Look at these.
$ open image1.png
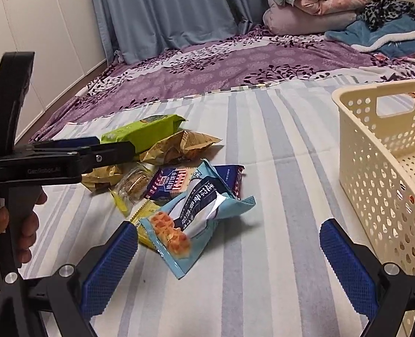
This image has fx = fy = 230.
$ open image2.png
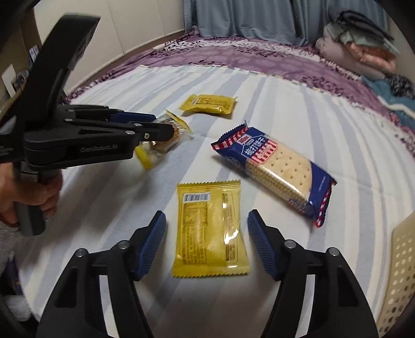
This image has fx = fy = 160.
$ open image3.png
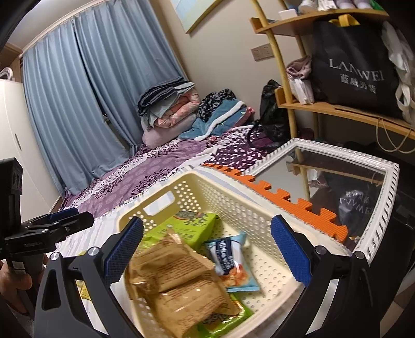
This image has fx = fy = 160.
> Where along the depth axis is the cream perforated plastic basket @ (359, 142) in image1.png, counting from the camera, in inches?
5.9
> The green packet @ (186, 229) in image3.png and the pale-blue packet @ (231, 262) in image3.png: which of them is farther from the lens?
green packet
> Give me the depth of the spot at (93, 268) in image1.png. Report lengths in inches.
2.9
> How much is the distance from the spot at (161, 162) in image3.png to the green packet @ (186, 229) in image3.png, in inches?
34.5
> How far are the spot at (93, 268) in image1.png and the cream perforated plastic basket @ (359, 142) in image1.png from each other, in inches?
7.4
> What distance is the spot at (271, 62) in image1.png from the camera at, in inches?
32.9
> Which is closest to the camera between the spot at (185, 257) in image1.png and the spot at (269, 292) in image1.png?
spot at (269, 292) in image1.png
